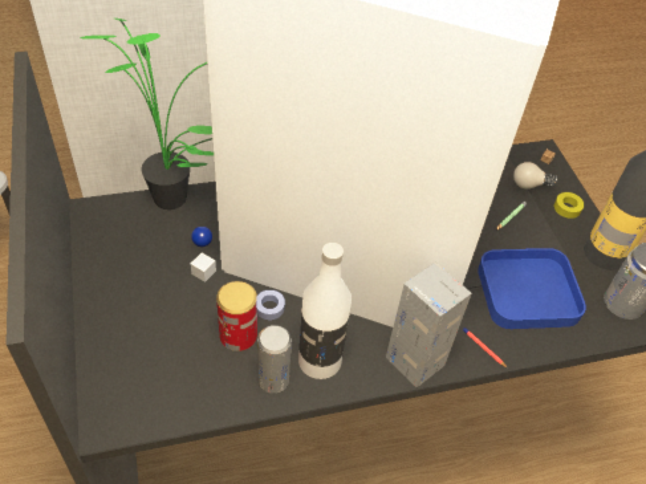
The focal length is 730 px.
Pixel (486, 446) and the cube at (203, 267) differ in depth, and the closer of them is the cube at (203, 267).
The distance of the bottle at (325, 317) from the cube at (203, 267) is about 0.34 m.
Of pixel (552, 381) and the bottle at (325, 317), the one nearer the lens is the bottle at (325, 317).
